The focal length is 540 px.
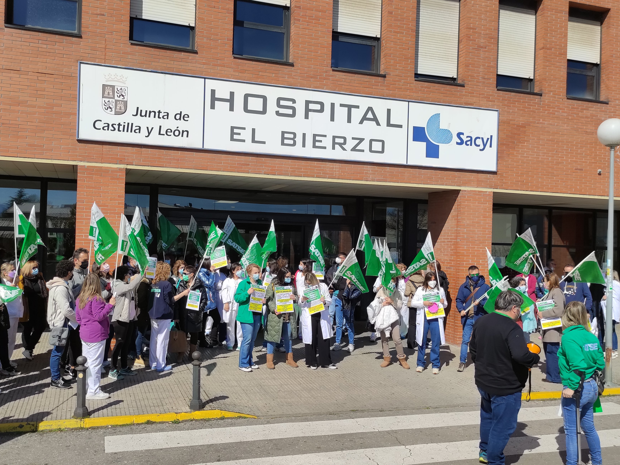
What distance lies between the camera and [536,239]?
17.6 m

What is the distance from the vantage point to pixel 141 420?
7.17m

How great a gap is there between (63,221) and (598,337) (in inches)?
498

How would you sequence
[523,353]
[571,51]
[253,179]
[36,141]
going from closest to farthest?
[523,353]
[36,141]
[253,179]
[571,51]

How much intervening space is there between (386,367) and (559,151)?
7947mm

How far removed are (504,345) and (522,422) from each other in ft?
9.17

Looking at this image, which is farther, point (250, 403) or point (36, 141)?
point (36, 141)

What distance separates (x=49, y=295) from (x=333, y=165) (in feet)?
22.6

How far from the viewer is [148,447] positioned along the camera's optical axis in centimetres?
637

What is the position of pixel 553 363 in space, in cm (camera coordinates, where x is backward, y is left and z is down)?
(-1004, -440, 237)

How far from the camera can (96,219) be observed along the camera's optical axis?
9267 millimetres

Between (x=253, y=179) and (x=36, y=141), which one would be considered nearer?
(x=36, y=141)

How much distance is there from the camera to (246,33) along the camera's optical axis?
12491 mm

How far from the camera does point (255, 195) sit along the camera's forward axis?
14.7 m

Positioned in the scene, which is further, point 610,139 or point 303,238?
point 303,238

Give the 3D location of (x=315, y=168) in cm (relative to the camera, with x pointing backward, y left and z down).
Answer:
(-1260, -12, -148)

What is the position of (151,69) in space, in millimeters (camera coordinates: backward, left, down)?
(-11131, 3300, -3387)

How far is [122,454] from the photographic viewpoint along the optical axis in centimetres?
612

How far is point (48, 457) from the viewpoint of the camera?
5.95 metres

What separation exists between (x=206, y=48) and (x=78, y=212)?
440 cm

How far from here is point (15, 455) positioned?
5.98 metres

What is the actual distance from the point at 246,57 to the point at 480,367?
340 inches

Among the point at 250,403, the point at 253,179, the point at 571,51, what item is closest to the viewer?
the point at 250,403
